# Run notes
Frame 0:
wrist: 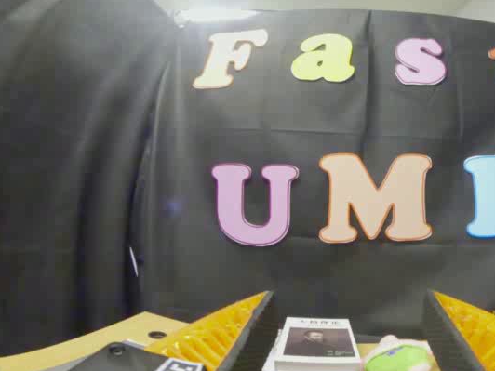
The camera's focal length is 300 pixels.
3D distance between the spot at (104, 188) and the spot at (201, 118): 20.3 inches
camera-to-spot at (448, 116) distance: 34.9 inches
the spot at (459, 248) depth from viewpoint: 31.4 inches
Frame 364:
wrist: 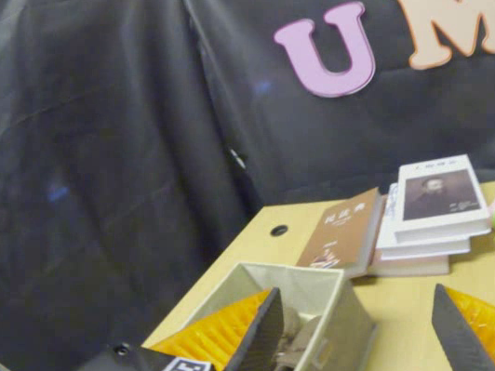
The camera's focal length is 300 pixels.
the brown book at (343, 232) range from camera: 24.1 inches
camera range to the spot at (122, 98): 37.7 inches
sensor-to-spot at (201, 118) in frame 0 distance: 49.6 inches
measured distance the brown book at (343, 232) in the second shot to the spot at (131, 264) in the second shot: 25.9 inches
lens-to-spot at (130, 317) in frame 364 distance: 31.3 inches
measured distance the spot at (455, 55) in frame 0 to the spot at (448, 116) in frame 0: 13.5 inches
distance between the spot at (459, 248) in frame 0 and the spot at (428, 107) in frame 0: 23.5 inches
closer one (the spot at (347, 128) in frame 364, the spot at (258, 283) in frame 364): The spot at (258, 283) in frame 364
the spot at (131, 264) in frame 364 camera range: 34.7 inches
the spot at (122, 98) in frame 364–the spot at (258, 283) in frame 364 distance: 32.7 inches
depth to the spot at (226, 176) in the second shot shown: 46.1 inches
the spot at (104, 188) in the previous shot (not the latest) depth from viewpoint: 43.0 inches
